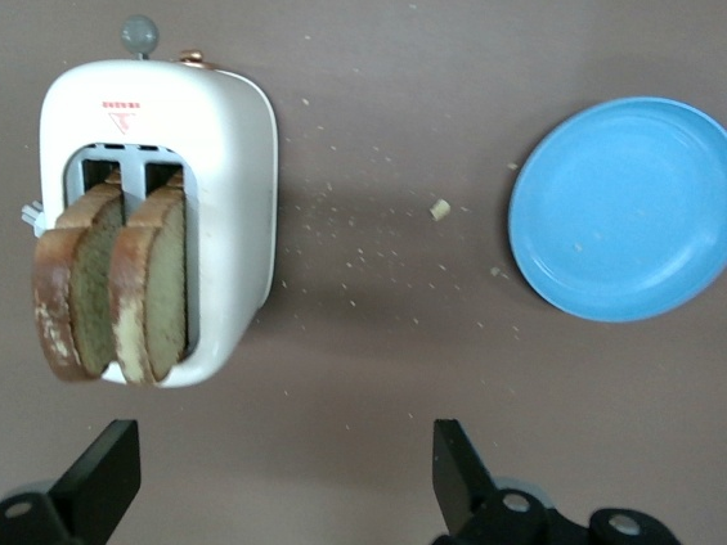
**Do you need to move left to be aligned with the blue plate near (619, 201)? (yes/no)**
No.

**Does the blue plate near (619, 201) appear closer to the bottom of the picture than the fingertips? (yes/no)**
No.

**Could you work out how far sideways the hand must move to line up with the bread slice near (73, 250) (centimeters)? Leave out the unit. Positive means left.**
+12.0

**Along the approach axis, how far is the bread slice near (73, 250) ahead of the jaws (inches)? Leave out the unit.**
4.1

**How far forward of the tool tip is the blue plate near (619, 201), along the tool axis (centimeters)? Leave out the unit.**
28.7

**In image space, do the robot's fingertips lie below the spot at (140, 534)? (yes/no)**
No.

